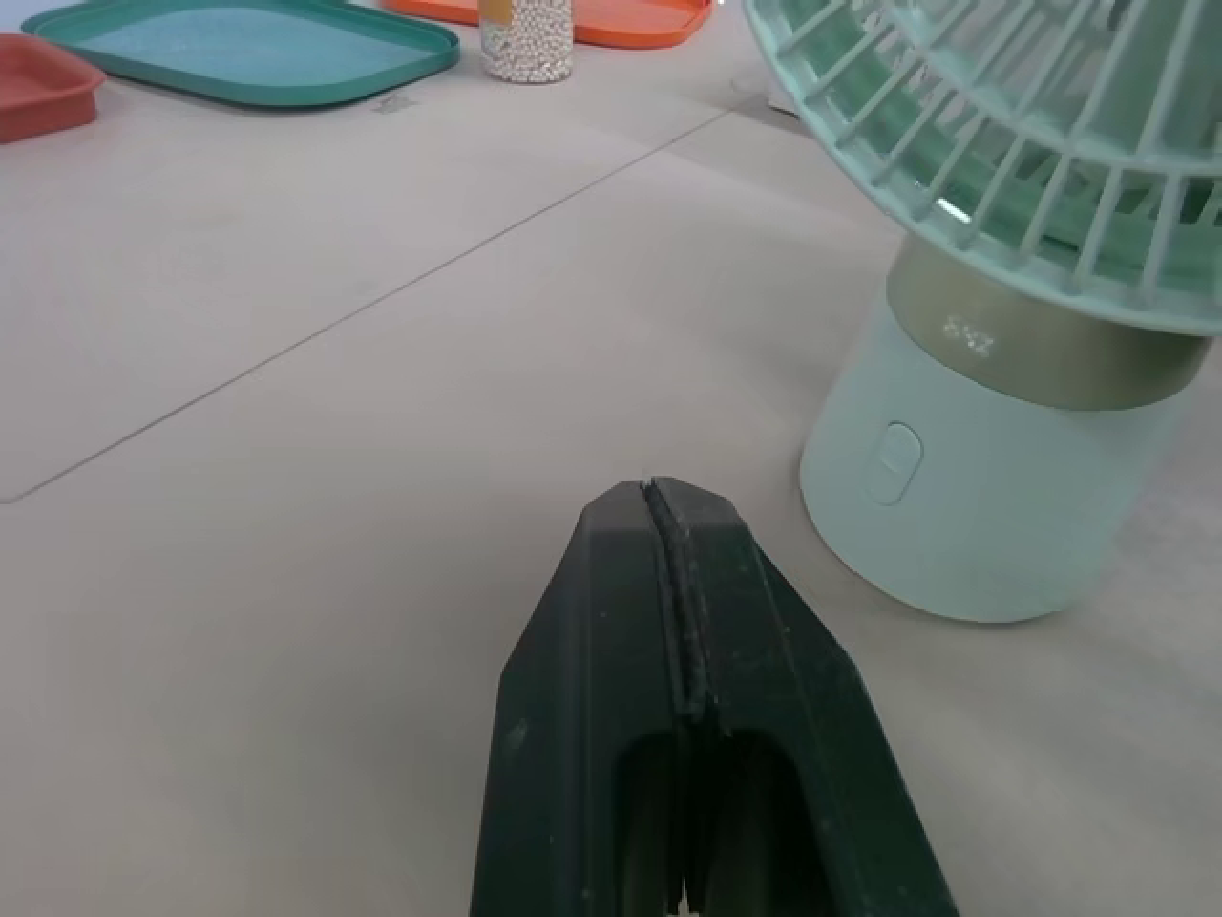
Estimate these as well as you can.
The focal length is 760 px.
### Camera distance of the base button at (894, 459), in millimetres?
approximately 172 millimetres

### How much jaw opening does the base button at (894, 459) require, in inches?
approximately 0.4 inches

